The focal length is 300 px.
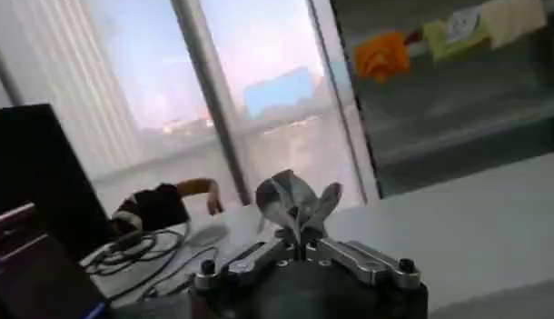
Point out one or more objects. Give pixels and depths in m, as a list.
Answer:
- chair (156, 208): 1.620 m

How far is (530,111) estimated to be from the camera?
1.096 metres

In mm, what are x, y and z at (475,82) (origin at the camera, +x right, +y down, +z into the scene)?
(950, -370, 1416)

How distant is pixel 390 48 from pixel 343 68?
0.654ft

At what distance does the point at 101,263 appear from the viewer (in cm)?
74.8

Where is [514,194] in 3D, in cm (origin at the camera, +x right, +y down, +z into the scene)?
(40.4, 6.0, 50.1)

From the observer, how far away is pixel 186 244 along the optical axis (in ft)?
2.403

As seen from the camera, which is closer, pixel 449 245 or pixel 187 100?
pixel 449 245

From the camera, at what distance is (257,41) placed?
1669 millimetres

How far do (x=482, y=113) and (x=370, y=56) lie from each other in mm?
592

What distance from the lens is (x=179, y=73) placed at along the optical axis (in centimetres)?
177.9

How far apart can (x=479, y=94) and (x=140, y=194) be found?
181.3cm

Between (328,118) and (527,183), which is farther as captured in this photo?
(328,118)

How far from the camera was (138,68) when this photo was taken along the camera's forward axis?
5.894 ft

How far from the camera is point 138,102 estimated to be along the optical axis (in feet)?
6.056

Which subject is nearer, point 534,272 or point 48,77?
point 534,272

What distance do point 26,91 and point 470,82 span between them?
2559 mm

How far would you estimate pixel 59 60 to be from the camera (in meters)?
1.832
